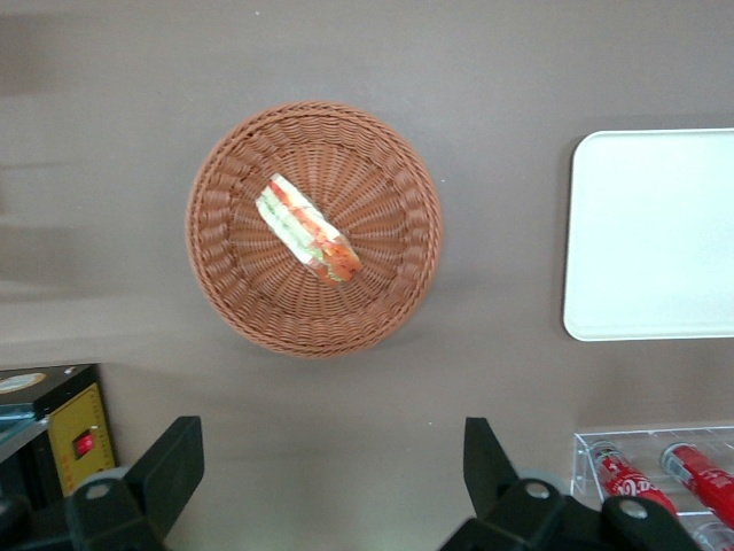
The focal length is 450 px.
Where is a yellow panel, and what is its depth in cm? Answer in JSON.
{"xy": [69, 431], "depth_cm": 52.0}
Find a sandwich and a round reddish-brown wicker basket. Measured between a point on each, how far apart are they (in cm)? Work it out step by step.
Sandwich: pixel (307, 230), depth ≈ 44.8 cm
Round reddish-brown wicker basket: pixel (229, 309), depth ≈ 52.4 cm
Difference in the image plane ≈ 13.3 cm
Depth difference = 52.4 - 44.8 = 7.6 cm
Total distance = √(difference in the image plane² + depth difference²) = √(13.3² + 7.6²) = 15.3 cm
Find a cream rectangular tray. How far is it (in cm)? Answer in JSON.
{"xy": [653, 230], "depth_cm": 56.2}
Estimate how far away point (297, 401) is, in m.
0.607
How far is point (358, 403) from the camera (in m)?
0.608
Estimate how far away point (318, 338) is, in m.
0.544
